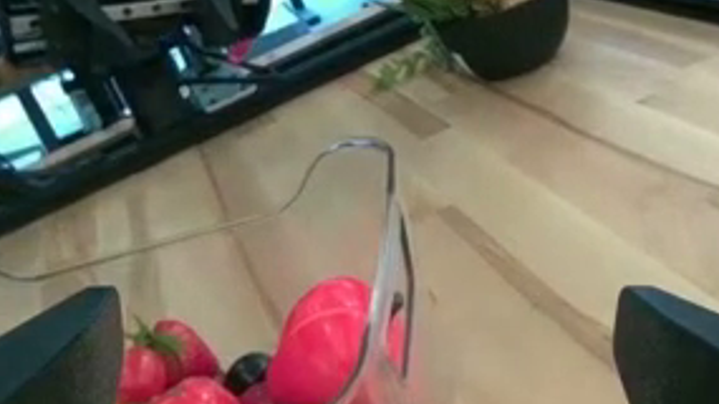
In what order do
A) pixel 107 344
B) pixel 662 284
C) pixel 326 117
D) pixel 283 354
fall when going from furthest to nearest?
pixel 326 117
pixel 662 284
pixel 283 354
pixel 107 344

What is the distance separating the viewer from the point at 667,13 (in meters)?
0.605

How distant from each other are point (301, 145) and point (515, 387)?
1.132 ft

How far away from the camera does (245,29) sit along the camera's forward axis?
55.6cm

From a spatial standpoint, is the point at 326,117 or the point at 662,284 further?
the point at 326,117

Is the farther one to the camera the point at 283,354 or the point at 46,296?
the point at 46,296

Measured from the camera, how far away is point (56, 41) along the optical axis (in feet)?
1.652

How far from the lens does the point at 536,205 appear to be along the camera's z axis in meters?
0.444

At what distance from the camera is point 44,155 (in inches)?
30.21

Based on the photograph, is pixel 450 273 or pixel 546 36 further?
pixel 546 36

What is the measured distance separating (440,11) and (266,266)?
9.14 inches

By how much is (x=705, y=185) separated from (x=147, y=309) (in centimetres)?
31.5

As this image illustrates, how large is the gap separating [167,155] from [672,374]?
664 millimetres

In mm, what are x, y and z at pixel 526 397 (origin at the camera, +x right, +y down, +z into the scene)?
(64, 76, 326)

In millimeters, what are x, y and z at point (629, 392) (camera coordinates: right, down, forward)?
(36, 26, 114)

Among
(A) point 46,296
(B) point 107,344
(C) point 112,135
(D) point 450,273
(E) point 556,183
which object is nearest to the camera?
(B) point 107,344

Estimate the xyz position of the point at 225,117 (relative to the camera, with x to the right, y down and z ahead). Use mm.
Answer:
(-120, -76, 730)

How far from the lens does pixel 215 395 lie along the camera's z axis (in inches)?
12.23

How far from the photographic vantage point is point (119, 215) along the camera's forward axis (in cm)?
64.2

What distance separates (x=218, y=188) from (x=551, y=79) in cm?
25.6

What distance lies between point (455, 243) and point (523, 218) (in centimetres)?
3.8

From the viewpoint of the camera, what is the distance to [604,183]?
44.1 cm

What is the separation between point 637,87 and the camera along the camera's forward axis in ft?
1.707
